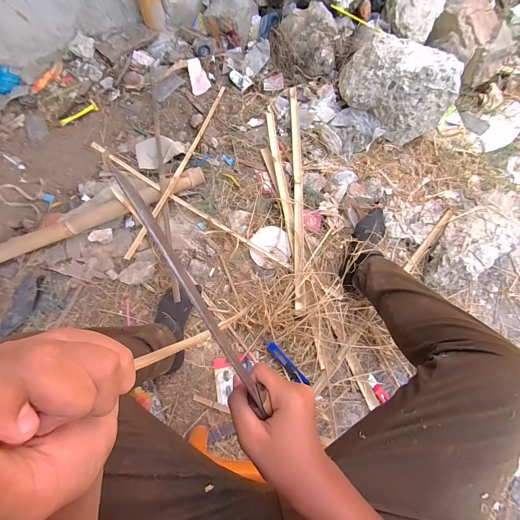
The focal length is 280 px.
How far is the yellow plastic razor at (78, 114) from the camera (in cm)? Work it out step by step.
Edge pixels: (59, 122), (97, 105)
Actual size parallel to the image plane ≈ 14.8 cm
Apparent size = √((97 - 59)² + (122 - 105)²) = 42 px
Depth = focal length · actual size / apparent size = 280 · 14.8 / 42 = 98.7 cm
